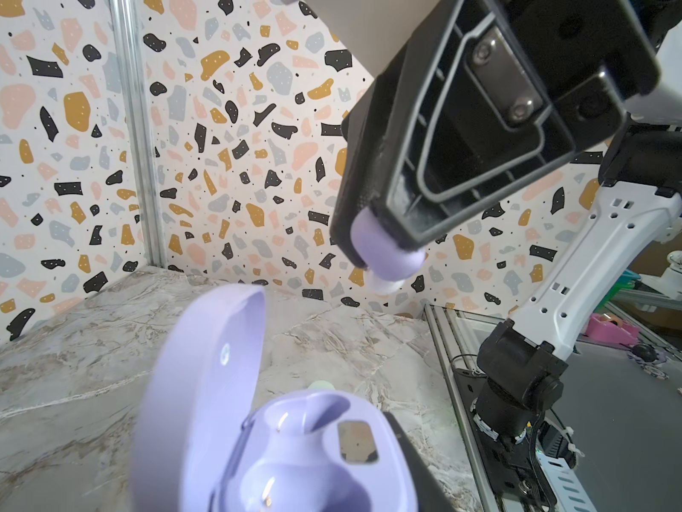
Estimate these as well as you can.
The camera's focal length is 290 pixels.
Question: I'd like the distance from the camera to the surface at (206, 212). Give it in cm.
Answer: Roughly 71.5 cm

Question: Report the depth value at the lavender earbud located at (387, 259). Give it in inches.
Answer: Roughly 2.9 in

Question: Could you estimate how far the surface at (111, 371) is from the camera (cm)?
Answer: Roughly 39.6 cm

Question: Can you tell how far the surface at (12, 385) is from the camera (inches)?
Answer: Roughly 13.7 in

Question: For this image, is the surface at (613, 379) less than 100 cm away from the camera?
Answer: Yes

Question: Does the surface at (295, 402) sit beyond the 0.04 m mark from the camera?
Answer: Yes

